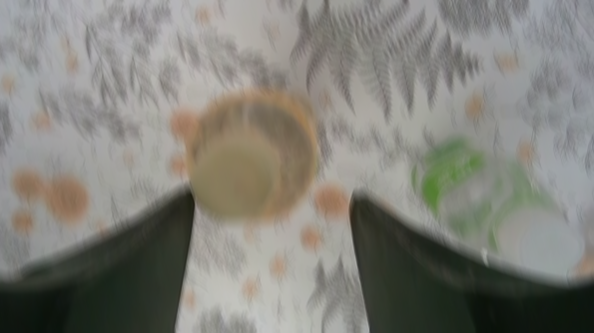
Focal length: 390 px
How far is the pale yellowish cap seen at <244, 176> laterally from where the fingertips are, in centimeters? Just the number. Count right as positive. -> -1.0
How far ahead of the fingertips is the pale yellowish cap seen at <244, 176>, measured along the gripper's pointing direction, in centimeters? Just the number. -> 0.6
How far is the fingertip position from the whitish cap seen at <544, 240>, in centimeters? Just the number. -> 13.4
